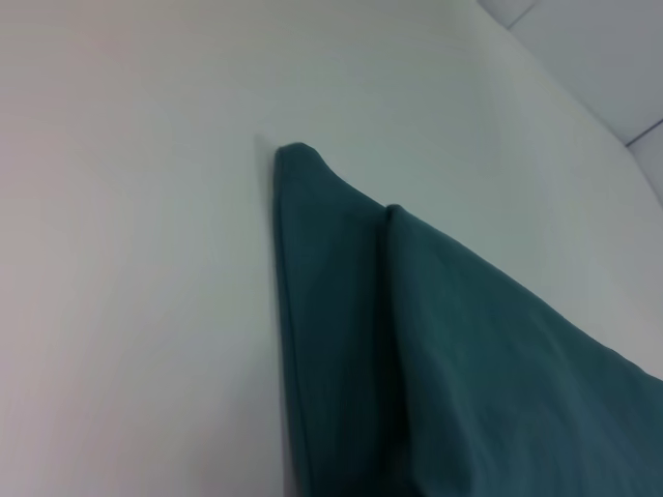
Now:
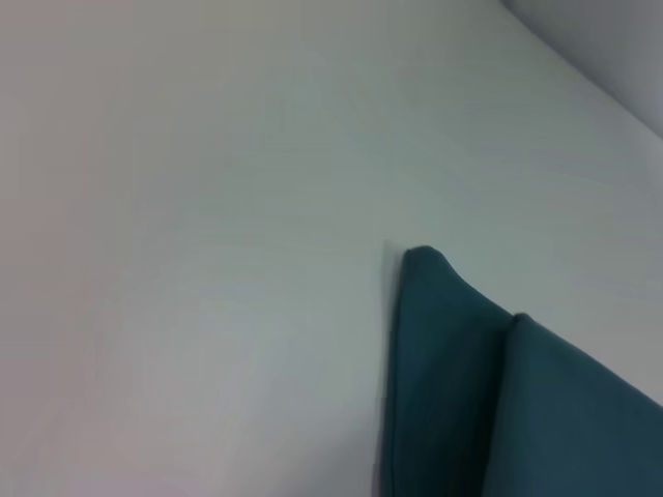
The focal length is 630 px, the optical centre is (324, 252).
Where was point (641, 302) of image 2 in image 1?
[431, 148]
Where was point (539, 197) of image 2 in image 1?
[332, 34]
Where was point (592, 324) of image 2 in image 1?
[373, 163]
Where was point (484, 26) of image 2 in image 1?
out of view
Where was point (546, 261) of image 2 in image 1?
[330, 97]
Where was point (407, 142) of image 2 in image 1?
out of view
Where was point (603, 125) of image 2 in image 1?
out of view
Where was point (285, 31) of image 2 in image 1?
out of view
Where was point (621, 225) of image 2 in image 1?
[421, 75]
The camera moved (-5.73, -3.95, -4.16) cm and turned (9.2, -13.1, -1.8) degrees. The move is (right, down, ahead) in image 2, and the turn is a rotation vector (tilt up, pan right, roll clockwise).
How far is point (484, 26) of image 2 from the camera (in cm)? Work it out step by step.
In image 1: out of view, so can't triangulate
Depth by eye ≈ 80.0 cm
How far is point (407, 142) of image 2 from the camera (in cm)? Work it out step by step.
In image 1: out of view, so can't triangulate
Depth by eye ≈ 44.7 cm
